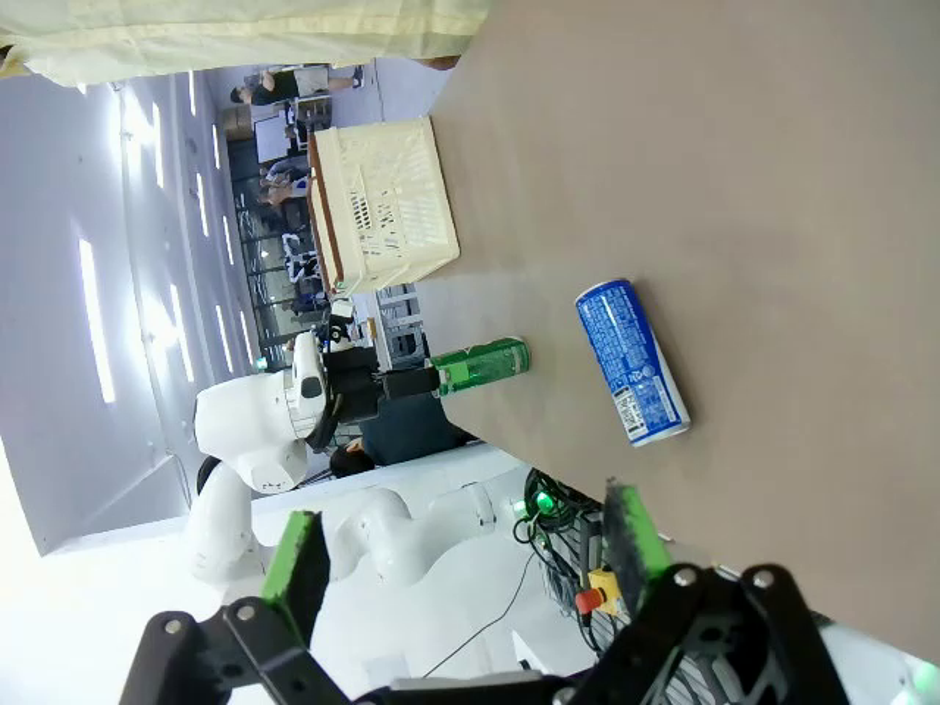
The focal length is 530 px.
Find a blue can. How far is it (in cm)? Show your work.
Position in the image: (641, 385)
Edges: (600, 283), (662, 437)
Apparent size = sqrt((662 - 600)**2 + (437 - 283)**2) = 166 px
Real size ~ 13.3 cm
Distance = focal length * real size / apparent size = 530 * 13.3 / 166 = 42.5 cm
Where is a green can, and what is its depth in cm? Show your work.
Position in the image: (478, 366)
Edges: (476, 345), (486, 382)
Apparent size = sqrt((486 - 476)**2 + (382 - 345)**2) = 38 px
Real size ~ 4.9 cm
Distance = focal length * real size / apparent size = 530 * 4.9 / 38 = 68.3 cm
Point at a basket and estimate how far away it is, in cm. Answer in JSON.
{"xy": [379, 206], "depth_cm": 81.3}
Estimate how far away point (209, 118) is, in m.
4.878
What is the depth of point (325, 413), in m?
0.595
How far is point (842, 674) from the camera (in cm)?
33.6
